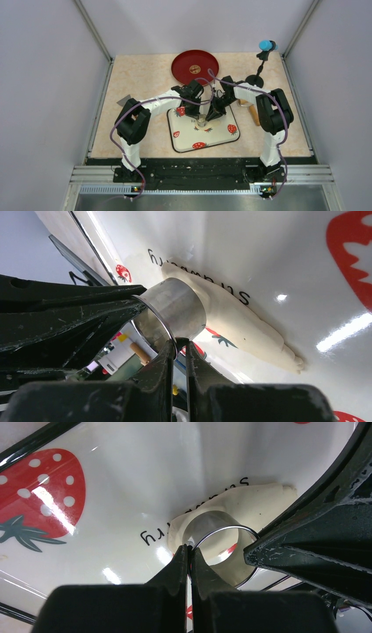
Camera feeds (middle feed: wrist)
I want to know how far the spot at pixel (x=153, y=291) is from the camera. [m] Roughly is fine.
It's roughly 0.14 metres from the lens.
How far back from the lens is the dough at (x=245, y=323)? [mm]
132 millimetres or so.
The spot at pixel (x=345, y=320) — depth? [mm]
83 millimetres from the camera.
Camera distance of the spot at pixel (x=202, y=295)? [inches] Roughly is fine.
Approximately 6 inches.
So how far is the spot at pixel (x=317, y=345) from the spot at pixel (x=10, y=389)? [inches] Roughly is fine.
approx 7 inches
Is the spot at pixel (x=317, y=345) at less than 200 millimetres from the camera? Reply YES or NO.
YES
